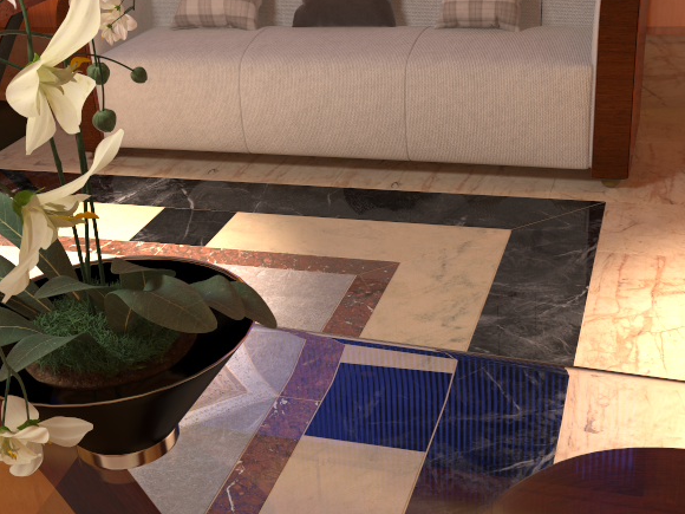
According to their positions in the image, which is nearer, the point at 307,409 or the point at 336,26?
the point at 307,409

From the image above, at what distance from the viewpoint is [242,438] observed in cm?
121

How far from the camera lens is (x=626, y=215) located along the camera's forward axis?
2896 mm

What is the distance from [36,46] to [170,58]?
1267 millimetres

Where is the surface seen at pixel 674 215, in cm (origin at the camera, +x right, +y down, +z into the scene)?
(89, -11, 288)

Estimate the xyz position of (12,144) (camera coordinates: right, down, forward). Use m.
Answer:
(-1.21, -0.41, 3.79)

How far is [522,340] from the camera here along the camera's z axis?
233cm

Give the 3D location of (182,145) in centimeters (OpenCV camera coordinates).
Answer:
(-53, -36, 342)

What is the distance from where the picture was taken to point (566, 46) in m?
3.05

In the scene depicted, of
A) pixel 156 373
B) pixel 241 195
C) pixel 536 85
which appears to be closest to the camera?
pixel 156 373

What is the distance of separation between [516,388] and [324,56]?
207 centimetres

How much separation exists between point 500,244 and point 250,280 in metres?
0.66

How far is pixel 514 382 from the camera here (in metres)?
1.29

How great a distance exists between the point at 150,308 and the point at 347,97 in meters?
2.26

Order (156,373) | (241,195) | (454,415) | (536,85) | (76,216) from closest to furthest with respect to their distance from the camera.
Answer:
(76,216) < (156,373) < (454,415) < (536,85) < (241,195)

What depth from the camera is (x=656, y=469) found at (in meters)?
1.12

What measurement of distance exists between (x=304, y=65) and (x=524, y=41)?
2.15 feet

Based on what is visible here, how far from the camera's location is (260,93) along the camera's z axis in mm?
3232

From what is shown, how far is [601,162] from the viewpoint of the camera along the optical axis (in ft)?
9.90

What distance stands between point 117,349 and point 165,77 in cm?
236

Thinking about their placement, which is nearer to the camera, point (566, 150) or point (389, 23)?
point (566, 150)

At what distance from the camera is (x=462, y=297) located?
99.5 inches

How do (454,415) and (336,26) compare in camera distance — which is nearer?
(454,415)
